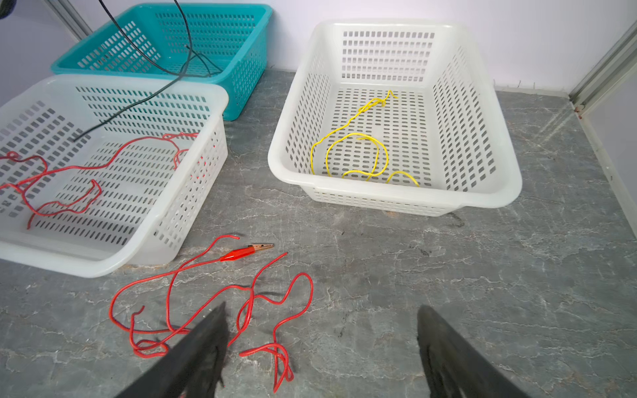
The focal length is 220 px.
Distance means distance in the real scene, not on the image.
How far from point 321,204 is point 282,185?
0.072 m

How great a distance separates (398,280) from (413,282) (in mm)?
18

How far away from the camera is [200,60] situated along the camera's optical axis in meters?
0.568

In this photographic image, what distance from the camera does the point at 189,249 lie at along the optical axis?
314mm

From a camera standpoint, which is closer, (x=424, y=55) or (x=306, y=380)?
(x=306, y=380)

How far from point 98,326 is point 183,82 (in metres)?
0.320

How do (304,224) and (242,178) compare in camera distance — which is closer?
(304,224)

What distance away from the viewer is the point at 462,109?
32.4cm

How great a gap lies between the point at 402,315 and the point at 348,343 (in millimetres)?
69

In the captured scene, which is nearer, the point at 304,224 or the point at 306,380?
the point at 306,380

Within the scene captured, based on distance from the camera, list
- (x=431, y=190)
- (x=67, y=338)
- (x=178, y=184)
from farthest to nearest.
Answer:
(x=67, y=338) → (x=178, y=184) → (x=431, y=190)

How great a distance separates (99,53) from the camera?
1.489 ft

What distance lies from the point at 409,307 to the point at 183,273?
290mm

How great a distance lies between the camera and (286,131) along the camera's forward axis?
0.276 m

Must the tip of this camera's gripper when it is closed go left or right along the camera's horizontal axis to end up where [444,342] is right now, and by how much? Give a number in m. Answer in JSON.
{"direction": "right", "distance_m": 0.041}

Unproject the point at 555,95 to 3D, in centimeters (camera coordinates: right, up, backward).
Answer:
(47.3, 18.1, -45.1)

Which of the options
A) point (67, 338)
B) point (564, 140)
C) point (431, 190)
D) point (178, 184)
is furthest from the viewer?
point (564, 140)

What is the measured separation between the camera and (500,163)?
236 millimetres

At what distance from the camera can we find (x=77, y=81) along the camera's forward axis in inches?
14.62

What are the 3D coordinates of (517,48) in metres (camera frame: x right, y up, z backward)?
(0.371, 0.253, -0.423)

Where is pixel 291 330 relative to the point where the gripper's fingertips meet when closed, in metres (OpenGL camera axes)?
(-0.034, -0.099, -0.162)

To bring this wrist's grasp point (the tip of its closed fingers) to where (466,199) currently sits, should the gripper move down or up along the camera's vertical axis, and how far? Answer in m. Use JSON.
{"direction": "up", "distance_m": 0.043}

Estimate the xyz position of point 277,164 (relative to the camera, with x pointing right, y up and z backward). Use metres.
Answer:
(-0.049, 0.028, -0.246)

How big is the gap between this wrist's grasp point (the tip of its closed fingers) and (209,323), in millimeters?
44

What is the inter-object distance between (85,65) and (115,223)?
328 millimetres

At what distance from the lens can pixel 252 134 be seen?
1.391 feet

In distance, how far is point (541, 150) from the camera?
365 mm
